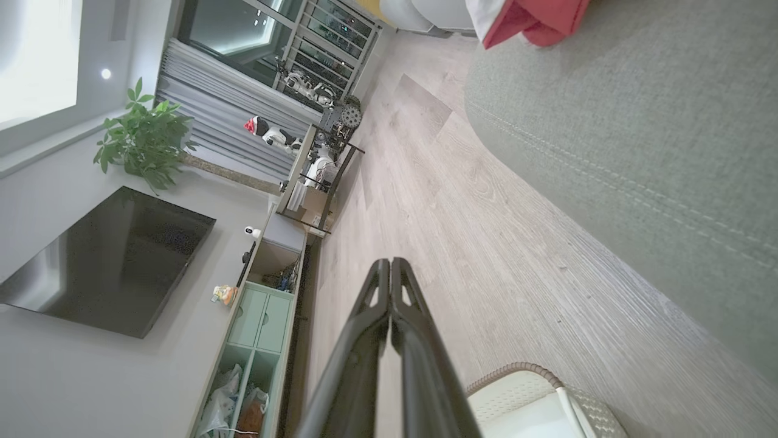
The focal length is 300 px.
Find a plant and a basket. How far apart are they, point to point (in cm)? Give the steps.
Plant: at (146, 140), depth ≈ 269.3 cm
Basket: at (516, 384), depth ≈ 41.3 cm
Offset in the image plane ≈ 253.8 cm
Depth offset = 269.3 - 41.3 = 228.0 cm
Straight-line distance = √(offset in the image plane² + depth offset²) = √(253.8² + 228.0²) = 341.2 cm
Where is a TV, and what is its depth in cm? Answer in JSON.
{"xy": [110, 261], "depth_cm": 185.1}
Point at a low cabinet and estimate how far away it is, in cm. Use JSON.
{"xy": [261, 316], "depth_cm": 181.1}
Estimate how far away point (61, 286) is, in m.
1.612
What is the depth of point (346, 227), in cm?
210.8
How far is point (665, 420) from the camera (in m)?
0.367
